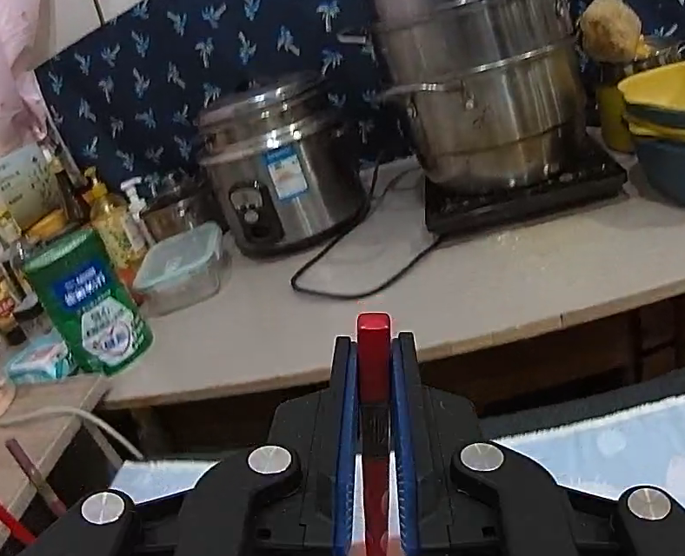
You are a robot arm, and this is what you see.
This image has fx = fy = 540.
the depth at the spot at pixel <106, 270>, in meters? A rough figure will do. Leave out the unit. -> 0.69
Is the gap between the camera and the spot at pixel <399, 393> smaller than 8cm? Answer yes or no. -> no
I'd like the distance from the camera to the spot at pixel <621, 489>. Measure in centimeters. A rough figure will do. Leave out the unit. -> 33
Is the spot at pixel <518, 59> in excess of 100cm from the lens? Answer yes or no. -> no
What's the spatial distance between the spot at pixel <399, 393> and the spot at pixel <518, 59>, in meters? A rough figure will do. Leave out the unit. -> 0.60
